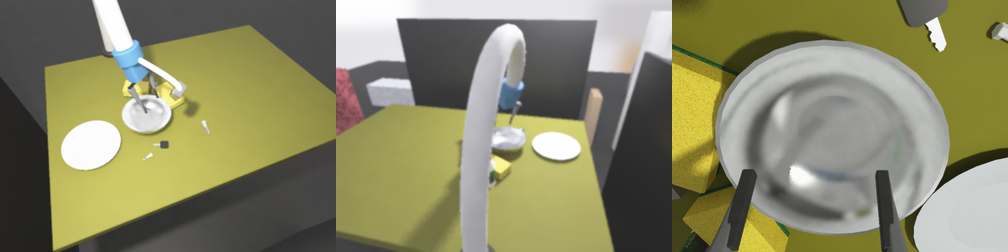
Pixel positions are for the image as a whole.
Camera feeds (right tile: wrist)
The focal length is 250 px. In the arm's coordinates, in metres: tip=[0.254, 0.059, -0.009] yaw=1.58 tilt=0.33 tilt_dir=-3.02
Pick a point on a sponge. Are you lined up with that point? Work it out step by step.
Sponge: at (688, 116)
Going straight down, the gripper lands at: (829, 108)
Error right in the picture ≈ -0.102 m
Error up in the picture ≈ 0.003 m
Picture right, in the arm's axes = (cos(yaw), sin(yaw)) = (cos(1.58), sin(1.58)) = (-0.009, 1.000)
Picture up, in the arm's axes = (-sin(yaw), cos(yaw)) = (-1.000, -0.009)
Move = error right · picture right + error up · picture up = -0.102 · (-0.009, 1.000) + 0.003 · (-1.000, -0.009) = (-0.002, -0.102) m
Goal = tip + move = (0.254, 0.059) + (-0.002, -0.102) = (0.252, -0.043) m
Distance to move = √((-0.002)² + (-0.102)²) = 0.102 m
Lined up (within 0.02 m)? 0.102 ≥ 0.02, so no
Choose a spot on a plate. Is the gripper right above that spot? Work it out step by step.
Plate: at (982, 221)
Going straight down, the gripper lands at: (829, 108)
Error right in the picture ≈ 0.162 m
Error up in the picture ≈ -0.126 m
Picture right, in the arm's axes = (cos(yaw), sin(yaw)) = (cos(1.58), sin(1.58)) = (-0.009, 1.000)
Picture up, in the arm's axes = (-sin(yaw), cos(yaw)) = (-1.000, -0.009)
Move = error right · picture right + error up · picture up = 0.162 · (-0.009, 1.000) + (-0.126) · (-1.000, -0.009) = (0.125, 0.163) m
Goal = tip + move = (0.254, 0.059) + (0.125, 0.163) = (0.379, 0.222) m
Distance to move = √(0.125² + 0.163²) = 0.205 m
Lined up (within 0.02 m)? 0.205 ≥ 0.02, so no
